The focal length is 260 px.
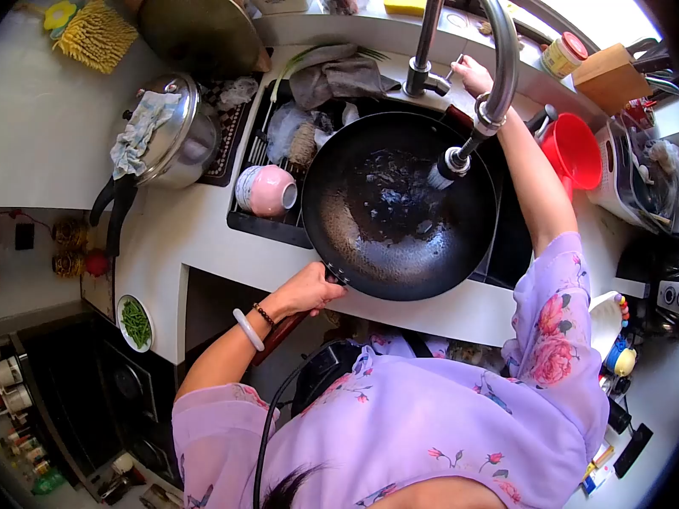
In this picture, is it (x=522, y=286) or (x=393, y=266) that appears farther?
(x=393, y=266)

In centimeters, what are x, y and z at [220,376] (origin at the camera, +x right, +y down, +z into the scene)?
(-15.9, 16.6, 29.8)

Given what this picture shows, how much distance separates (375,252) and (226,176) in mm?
383

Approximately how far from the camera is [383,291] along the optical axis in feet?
1.46

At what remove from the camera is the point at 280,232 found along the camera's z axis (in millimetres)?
542

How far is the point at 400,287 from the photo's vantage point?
46.1 cm

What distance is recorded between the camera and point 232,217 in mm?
556

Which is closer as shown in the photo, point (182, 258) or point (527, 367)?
point (527, 367)

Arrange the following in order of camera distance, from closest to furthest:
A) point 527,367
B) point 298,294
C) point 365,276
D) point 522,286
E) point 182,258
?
point 527,367, point 522,286, point 298,294, point 365,276, point 182,258

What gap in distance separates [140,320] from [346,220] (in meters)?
0.66

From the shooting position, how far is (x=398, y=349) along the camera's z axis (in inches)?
20.91

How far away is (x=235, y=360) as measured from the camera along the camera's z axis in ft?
1.03

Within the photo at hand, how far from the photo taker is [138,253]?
2.010 feet

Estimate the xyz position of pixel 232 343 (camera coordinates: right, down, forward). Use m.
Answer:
(-0.144, 0.122, 0.318)

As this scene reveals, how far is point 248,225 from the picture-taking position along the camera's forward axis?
0.54 meters

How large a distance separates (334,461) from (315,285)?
25.5 centimetres

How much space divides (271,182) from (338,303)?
0.954 feet

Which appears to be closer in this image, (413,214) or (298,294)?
(298,294)

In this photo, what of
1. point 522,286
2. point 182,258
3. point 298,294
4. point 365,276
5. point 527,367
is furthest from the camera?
point 182,258

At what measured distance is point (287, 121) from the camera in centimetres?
56.6

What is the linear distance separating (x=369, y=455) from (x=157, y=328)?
709 mm

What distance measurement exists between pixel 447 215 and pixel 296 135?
0.38 m

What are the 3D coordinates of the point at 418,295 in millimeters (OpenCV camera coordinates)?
(137, 70, 436)
